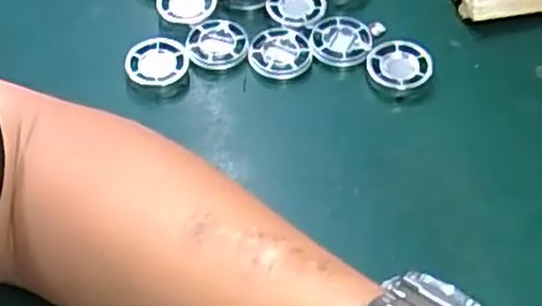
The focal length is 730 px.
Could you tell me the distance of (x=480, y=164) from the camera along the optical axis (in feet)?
1.392

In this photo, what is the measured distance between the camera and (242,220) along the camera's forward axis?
0.260m

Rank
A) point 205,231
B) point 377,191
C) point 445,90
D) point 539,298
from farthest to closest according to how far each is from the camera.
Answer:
point 445,90, point 377,191, point 539,298, point 205,231

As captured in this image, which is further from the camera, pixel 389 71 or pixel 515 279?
pixel 389 71

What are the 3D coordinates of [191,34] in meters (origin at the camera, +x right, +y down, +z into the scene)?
(-0.050, -0.075, 0.460)

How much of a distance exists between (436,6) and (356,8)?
5.3cm

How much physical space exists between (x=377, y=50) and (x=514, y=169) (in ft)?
0.355

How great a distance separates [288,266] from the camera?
245 millimetres

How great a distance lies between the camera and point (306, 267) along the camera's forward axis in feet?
0.800

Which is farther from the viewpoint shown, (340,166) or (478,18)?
(478,18)

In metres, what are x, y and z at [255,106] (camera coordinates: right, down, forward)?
(-0.010, -0.029, 0.449)

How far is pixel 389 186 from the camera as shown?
0.413 meters

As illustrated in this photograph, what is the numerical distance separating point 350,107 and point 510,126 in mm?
94

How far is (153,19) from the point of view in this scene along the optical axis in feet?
1.562

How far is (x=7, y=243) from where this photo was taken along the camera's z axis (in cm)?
30.8

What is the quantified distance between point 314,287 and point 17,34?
33.0 centimetres

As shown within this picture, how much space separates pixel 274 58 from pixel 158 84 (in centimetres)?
7.5

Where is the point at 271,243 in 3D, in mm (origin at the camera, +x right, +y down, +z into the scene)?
(0, 31, 254)

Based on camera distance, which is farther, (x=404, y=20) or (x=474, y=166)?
(x=404, y=20)

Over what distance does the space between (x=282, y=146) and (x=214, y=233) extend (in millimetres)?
173

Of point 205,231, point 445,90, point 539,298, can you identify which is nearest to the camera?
point 205,231

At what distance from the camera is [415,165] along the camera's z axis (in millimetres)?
426

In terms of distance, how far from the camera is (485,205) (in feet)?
1.339
